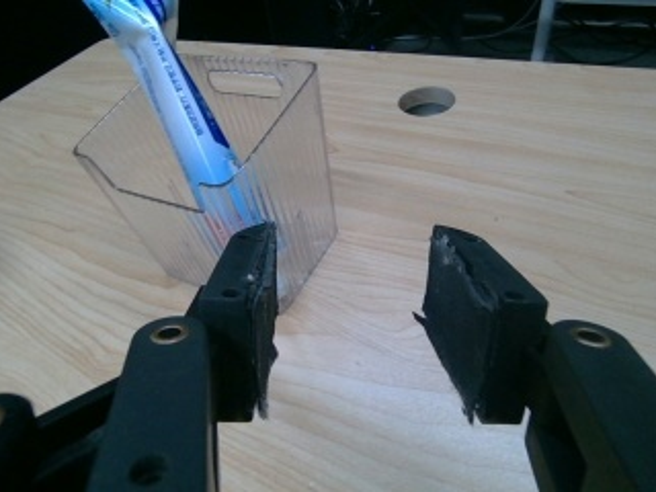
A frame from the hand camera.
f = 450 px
[INFO] farther-by the surface at (46, 185) vs the surface at (228, 349): 339mm.
[INFO] the surface at (44, 230) camera range: 366mm.
[INFO] the surface at (611, 345) camera distance: 67mm.
[INFO] the surface at (285, 351) distance from lens: 249mm.
[INFO] the surface at (234, 456) to the surface at (228, 349) dist: 166mm.
[INFO] range the surface at (449, 189) to the surface at (44, 230): 329mm.
[INFO] the surface at (234, 456) depth: 215mm.
[INFO] the surface at (449, 189) range from camera: 315mm.
